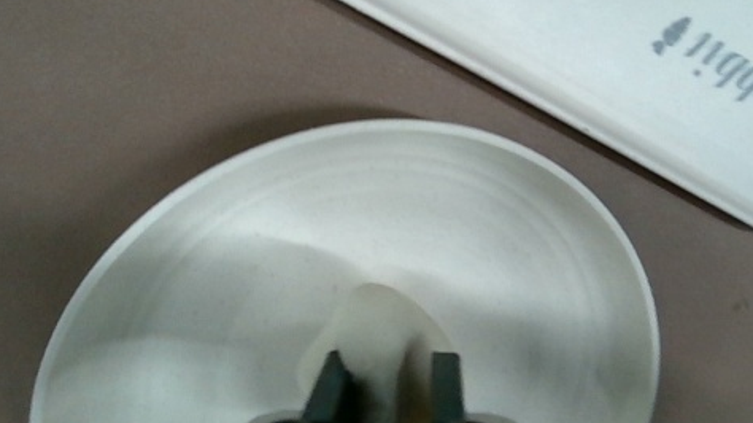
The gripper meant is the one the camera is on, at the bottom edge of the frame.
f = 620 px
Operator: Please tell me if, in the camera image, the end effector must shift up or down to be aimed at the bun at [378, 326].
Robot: up
